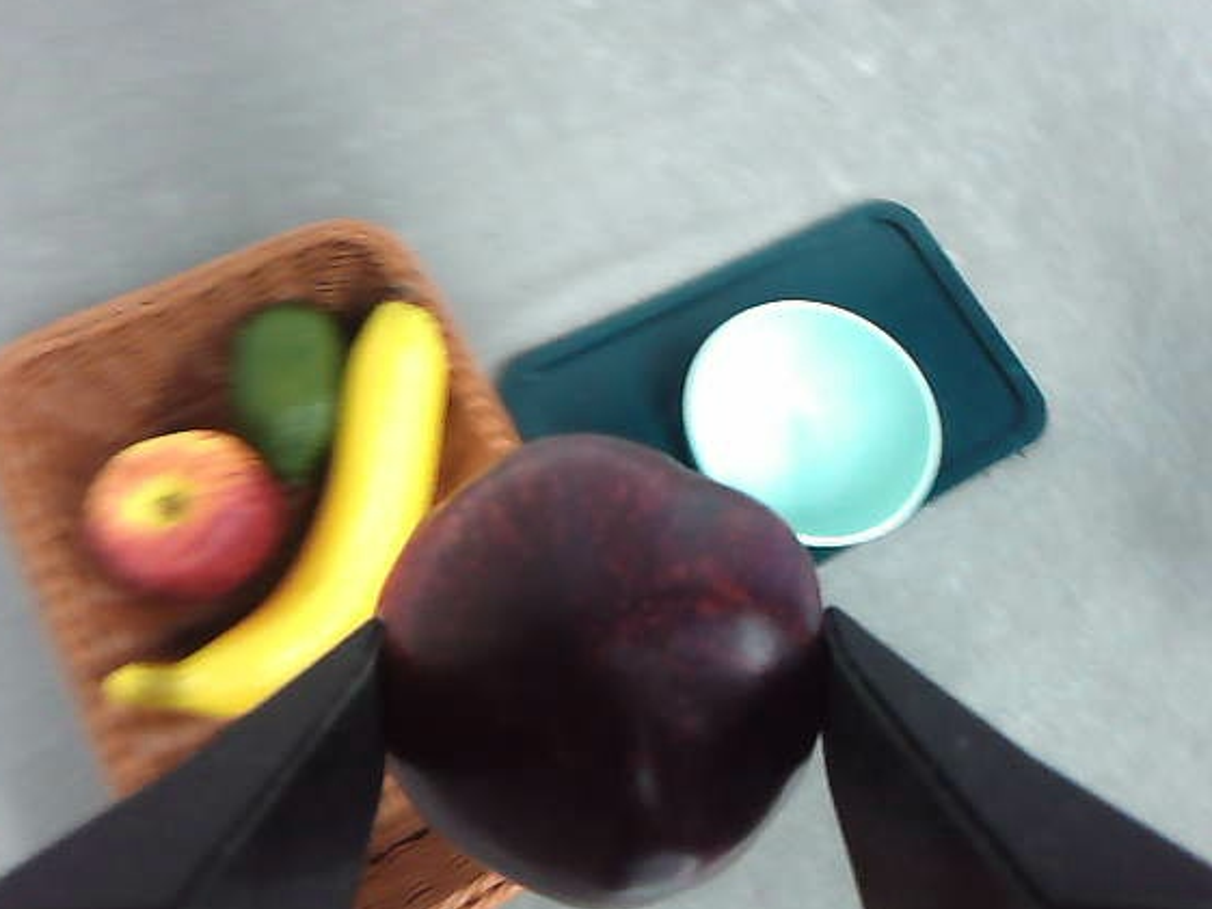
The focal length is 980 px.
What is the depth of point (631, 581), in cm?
10.5
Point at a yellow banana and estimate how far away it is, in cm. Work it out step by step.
Location: (387, 443)
Edges: (190, 712), (446, 361)
Size in pixels = sqrt((446 - 190)^2 + (712 - 361)^2) = 434 px
True size: about 17.3 cm
Depth = focal length * true size / size in pixels = 980 * 17.3 / 434 = 39.1 cm
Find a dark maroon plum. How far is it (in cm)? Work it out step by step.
Location: (603, 620)
Edges: (396, 571), (794, 770)
Size in pixels = sqrt((794 - 396)^2 + (770 - 571)^2) = 445 px
True size: about 5.1 cm
Depth = focal length * true size / size in pixels = 980 * 5.1 / 445 = 11.2 cm
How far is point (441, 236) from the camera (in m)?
0.533
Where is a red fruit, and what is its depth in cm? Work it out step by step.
Location: (186, 504)
Edges: (147, 441), (223, 593)
Size in pixels = sqrt((223 - 147)^2 + (593 - 441)^2) = 170 px
True size: about 6.9 cm
Depth = focal length * true size / size in pixels = 980 * 6.9 / 170 = 39.8 cm
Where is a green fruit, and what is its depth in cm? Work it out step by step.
Location: (286, 350)
Edges: (273, 467), (295, 302)
Size in pixels = sqrt((295 - 273)^2 + (467 - 302)^2) = 166 px
True size: about 7.4 cm
Depth = focal length * true size / size in pixels = 980 * 7.4 / 166 = 43.7 cm
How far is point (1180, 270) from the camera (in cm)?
58.7
